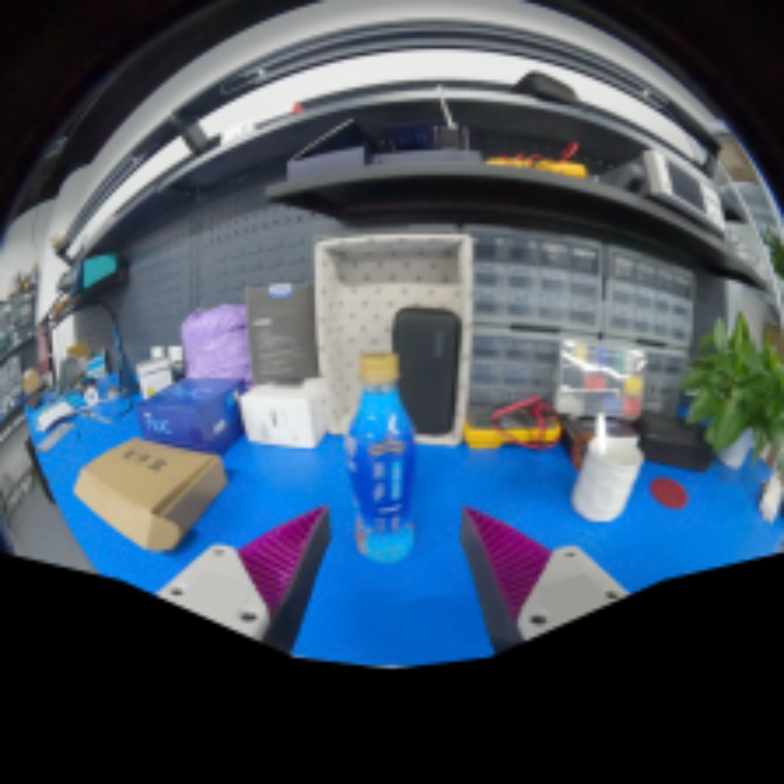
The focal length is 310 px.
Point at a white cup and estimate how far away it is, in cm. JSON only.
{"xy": [607, 474], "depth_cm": 28.4}
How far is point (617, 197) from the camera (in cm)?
27.8
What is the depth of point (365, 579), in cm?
27.2
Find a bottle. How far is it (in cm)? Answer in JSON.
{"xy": [383, 474], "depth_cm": 25.1}
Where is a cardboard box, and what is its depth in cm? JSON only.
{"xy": [148, 491], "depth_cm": 27.2}
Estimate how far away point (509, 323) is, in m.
0.523
